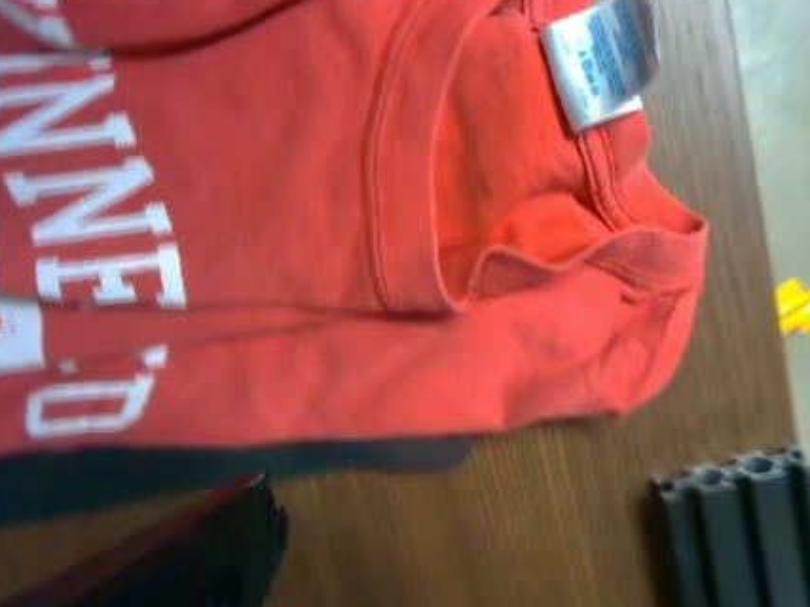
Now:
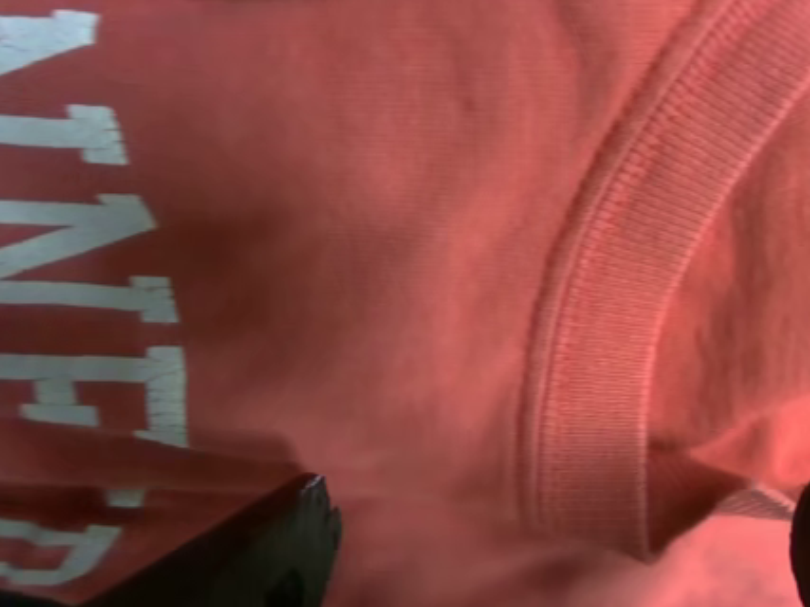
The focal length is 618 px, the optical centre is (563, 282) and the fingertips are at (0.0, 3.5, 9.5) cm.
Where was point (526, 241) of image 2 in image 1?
[347, 145]
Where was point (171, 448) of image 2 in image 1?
[177, 308]
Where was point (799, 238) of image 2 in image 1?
[484, 110]
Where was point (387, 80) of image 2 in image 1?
[259, 78]
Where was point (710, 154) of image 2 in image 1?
[429, 78]
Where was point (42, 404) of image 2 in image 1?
[105, 289]
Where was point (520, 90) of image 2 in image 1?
[324, 70]
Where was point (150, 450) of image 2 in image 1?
[166, 311]
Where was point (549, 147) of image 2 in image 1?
[346, 94]
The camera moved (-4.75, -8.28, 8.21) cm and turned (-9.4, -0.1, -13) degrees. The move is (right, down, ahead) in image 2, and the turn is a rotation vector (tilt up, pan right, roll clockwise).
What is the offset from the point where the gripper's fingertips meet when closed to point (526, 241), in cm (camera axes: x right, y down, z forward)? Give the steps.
In image 1: (347, 145)
Lens distortion: small
Corrected for the turn = (347, 145) rotated by (9.4, 0.1, 13) degrees = (386, -14)
Shift in y = -14 − 241 = -255 px
Pixels from centre = -14 − 282 = -296 px
Depth = (focal length × move down − pixels from centre × move ahead) / shift = (618 × (-8.28) − (-296) × 8.21) / (-255) = (-5117.04 − (-2430.16)) / (-255) = -2686.88 / (-255) = 10.5 cm
Right of the camera = (x − centre x) × depth / focal length = (526 − 563) × 10.5 / 618 = -0.6 cm
Down from the camera = (y − centre y) × depth / focal length = (241 − 282) × 10.5 / 618 = -0.7 cm
From the fingertips = (right, down, depth) − fingertips = (-0.6, -0.7, 10.5) − (0.0, 3.5, 9.5) = (-0.6, -4.2, 1.0) cm
Between the fingers? no
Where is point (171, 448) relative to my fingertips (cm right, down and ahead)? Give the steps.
In image 1: (177, 308)
Lens distortion: small
Corrected for the turn = (177, 308) rotated by (9.4, 0.1, 13) degrees = (187, 118)
Shift in y = 118 − 448 = -330 px
Pixels from centre = 118 − 282 = -164 px
Depth = (focal length × move down − pixels from centre × move ahead) / shift = (618 × (-8.28) − (-164) × 8.21) / (-330) = (-5117.04 − (-1346.44)) / (-330) = -3770.6 / (-330) = 11.4 cm
Right of the camera = (x − centre x) × depth / focal length = (171 − 563) × 11.4 / 618 = -7.2 cm
Down from the camera = (y − centre y) × depth / focal length = (448 − 282) × 11.4 / 618 = 3.1 cm
From the fingertips = (right, down, depth) − fingertips = (-7.2, 3.1, 11.4) − (0.0, 3.5, 9.5) = (-7.2, -0.4, 1.9) cm
Between the fingers? no
